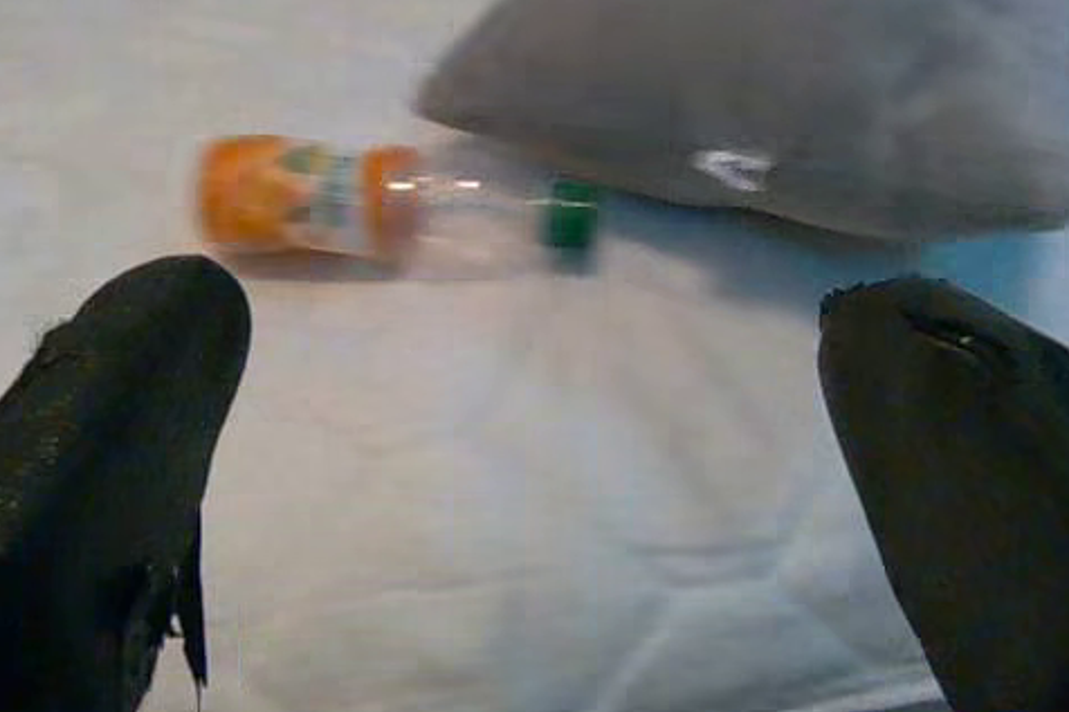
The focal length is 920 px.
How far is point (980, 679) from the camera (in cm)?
7.4
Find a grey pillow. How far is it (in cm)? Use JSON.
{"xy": [825, 16], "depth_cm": 30.9}
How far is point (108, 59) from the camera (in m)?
0.62
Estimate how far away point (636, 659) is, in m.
0.33
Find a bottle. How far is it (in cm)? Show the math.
Position in the image: (457, 210)
Endpoints: (197, 200), (599, 213)
Span in the image = √((599 - 197)² + (213 - 200)²) = 402 px
Physical span ≈ 17.7 cm
Distance from the camera = focal length × physical span / span in the image = 920 × 17.7 / 402 = 40.5 cm
